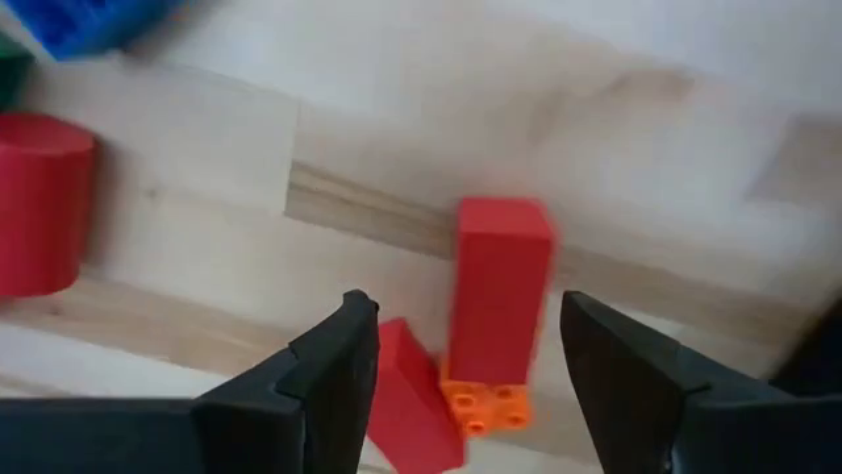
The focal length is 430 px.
right shift needed to reach the green block at pixel (16, 58)?
1. No
2. Yes
-> 1.
right shift needed to reach the small blue block at pixel (80, 26)?
1. No
2. Yes
-> 1.
right shift needed to reach the red block at pixel (507, 235)?
1. Yes
2. No
-> 1.
How much does the wrist need to advance for the fingertips to be even with the green block at pixel (16, 58)?
1. 3.3 cm
2. 5.4 cm
3. 2.0 cm
-> 2.
Determine the axial distance between the fingertips and the small blue block at pixel (80, 26).
1. 2.4 cm
2. 1.7 cm
3. 3.4 cm
-> 3.
How far does the TCP still need to travel forward to reach the level of the red block at pixel (507, 235)?
-> 2.6 cm.
How far do you have to raise or lower the gripper, in its own frame, to point straight at the small blue block at pixel (80, 26)?
1. 7.0 cm down
2. 7.0 cm up
-> 2.
